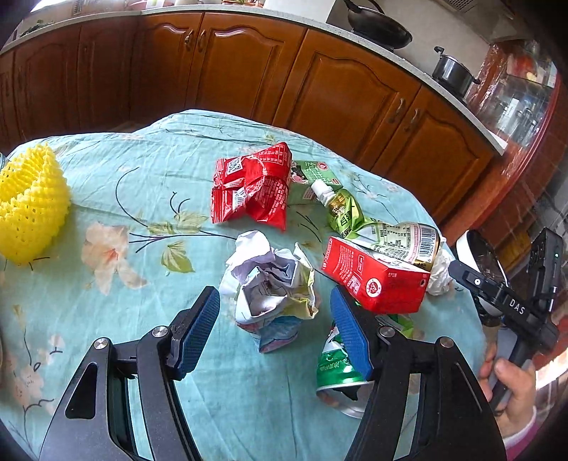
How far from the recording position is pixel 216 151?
0.265 meters

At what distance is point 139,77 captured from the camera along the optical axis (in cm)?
79.1

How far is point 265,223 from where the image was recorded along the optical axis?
18.8 cm

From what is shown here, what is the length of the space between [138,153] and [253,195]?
0.173m

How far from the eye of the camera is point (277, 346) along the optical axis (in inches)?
5.12

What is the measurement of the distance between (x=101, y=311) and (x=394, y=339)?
0.172 metres

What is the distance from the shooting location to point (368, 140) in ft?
2.449

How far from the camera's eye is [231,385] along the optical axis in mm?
111

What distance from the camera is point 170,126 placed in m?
0.398

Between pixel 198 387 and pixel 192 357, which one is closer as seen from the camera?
pixel 192 357

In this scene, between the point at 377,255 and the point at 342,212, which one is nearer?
the point at 377,255

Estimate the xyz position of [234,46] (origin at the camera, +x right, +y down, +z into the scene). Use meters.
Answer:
(-0.154, -0.749, 0.633)

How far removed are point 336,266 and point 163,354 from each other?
14.2 cm

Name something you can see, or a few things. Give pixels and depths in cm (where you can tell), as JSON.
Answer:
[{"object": "white cap", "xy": [320, 189], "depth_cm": 21.4}, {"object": "pan", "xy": [380, 28]}, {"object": "yellow foam fruit net", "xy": [32, 198]}, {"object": "teal flowered cloth", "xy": [149, 184], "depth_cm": 19.8}, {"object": "red snack bag", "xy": [251, 188], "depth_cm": 18.4}, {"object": "crushed green can", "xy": [337, 365], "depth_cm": 10.6}]

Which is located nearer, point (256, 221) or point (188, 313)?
point (188, 313)

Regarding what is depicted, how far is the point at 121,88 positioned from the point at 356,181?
51.05 inches

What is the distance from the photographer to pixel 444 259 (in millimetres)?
199

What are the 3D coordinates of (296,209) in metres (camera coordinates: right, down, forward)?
(0.025, -0.026, 0.238)
